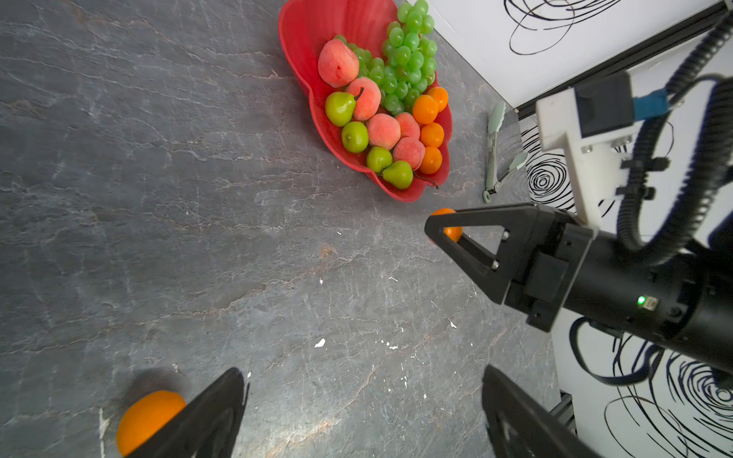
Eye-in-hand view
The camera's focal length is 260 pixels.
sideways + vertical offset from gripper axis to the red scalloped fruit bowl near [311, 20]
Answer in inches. 2.1 inches left, 5.9 inches up
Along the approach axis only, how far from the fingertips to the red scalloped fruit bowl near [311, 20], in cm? 26.4 centimeters
